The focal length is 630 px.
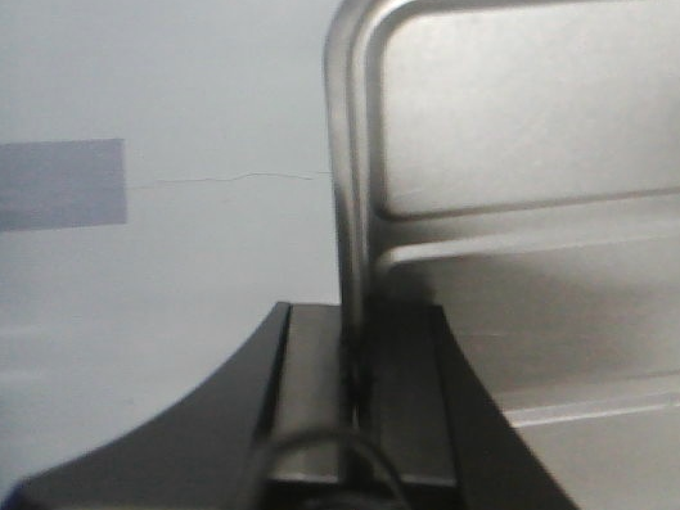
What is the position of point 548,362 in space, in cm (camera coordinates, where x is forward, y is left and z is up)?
(13.3, -4.3, -2.2)

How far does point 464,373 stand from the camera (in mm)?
97

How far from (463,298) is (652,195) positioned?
4.1cm

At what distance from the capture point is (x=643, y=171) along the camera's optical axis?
11.9cm

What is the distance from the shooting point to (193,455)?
6.8 cm

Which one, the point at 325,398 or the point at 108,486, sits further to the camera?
the point at 325,398

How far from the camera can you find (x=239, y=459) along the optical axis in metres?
0.068

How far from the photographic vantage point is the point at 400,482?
0.073 m

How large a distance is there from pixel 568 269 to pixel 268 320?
59 mm

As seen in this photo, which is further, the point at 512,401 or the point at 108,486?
the point at 512,401

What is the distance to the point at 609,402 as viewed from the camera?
138 mm

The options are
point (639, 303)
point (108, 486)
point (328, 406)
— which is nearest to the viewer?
point (108, 486)

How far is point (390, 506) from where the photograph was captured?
0.074 metres

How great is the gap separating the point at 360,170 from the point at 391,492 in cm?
5.5

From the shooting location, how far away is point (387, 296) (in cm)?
11.7

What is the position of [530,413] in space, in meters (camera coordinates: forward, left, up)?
(0.138, -0.041, -0.034)

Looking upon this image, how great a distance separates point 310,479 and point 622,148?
0.272 ft

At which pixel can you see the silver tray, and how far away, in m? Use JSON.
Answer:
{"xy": [566, 190], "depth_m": 0.118}
